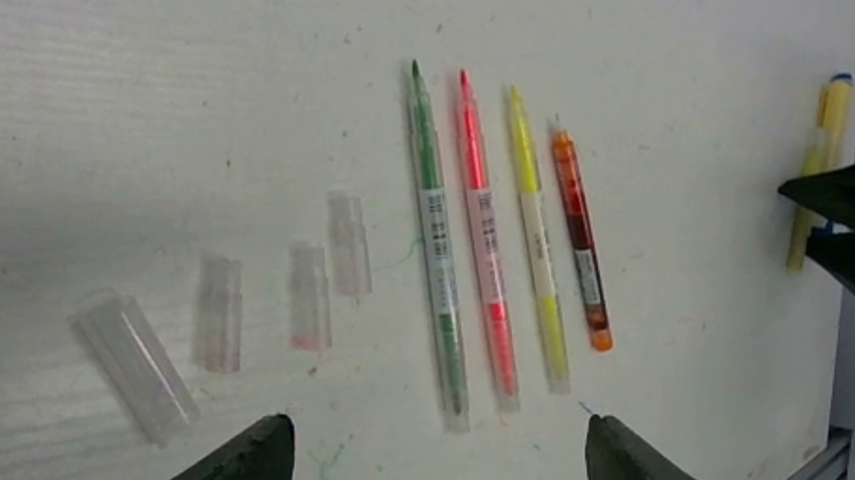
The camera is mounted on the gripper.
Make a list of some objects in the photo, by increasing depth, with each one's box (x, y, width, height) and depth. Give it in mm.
1. clear plastic cap: [75, 292, 124, 154]; 196 mm
2. clear plastic cap: [195, 253, 47, 120]; 217 mm
3. clear plastic cap: [291, 244, 41, 108]; 242 mm
4. clear plastic cap: [328, 191, 45, 109]; 248 mm
5. green marker: [409, 60, 60, 371]; 280 mm
6. yellow marker: [508, 86, 62, 308]; 317 mm
7. orange marker: [551, 129, 62, 223]; 330 mm

